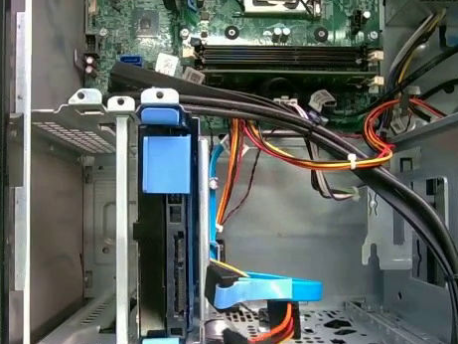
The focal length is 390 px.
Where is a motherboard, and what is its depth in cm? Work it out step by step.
Location: (269, 28)
Edges: (86, 33), (379, 33)
Apparent size = 379 − 86 = 293 px
True size ≈ 24.3 cm
Distance = focal length × true size ÷ apparent size = 390 × 24.3 ÷ 293 = 32.3 cm
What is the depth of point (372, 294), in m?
0.338
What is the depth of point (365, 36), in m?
0.327
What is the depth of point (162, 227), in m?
0.184
